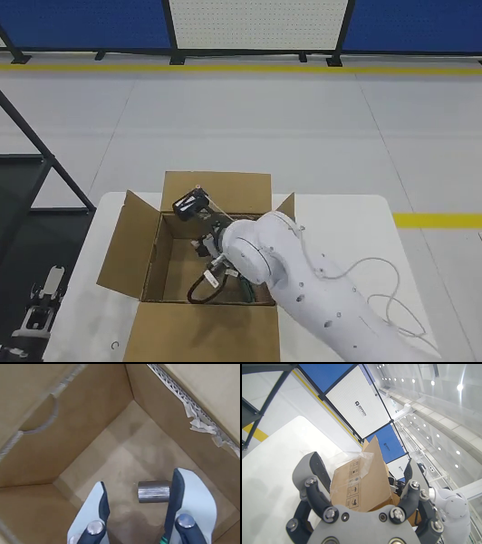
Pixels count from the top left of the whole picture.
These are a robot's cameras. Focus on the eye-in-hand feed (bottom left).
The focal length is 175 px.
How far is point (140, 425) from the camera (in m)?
0.314
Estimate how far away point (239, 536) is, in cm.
27.5
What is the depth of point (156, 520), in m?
0.317
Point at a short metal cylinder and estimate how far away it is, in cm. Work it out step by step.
Pixel: (154, 492)
Edge pixels: (154, 480), (154, 502)
Size in the image = 502 - 480 = 22 px
Physical size ~ 3.7 cm
Depth = focal length * physical size / size in the image = 175 * 3.7 / 22 = 29.4 cm
